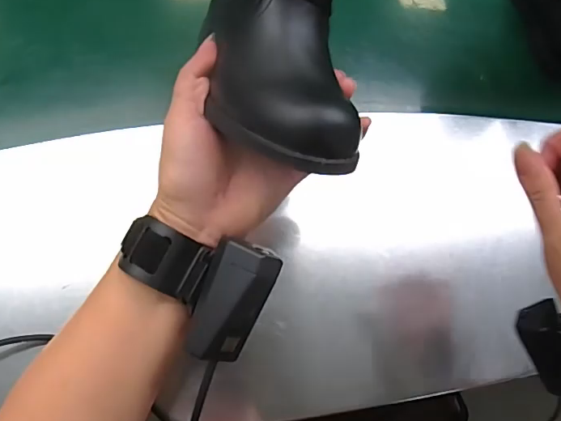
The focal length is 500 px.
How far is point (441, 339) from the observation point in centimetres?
45.1

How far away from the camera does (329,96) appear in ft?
0.850

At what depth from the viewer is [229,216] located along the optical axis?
11.30 inches

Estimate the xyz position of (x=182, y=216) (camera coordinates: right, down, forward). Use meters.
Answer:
(-0.055, 0.003, 0.278)

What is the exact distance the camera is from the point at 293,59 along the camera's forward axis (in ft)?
0.875

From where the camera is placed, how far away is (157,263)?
270mm

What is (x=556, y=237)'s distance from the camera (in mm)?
250

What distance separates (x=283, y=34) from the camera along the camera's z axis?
27.2cm

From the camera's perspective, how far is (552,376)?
0.299 m

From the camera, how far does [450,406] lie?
523 millimetres
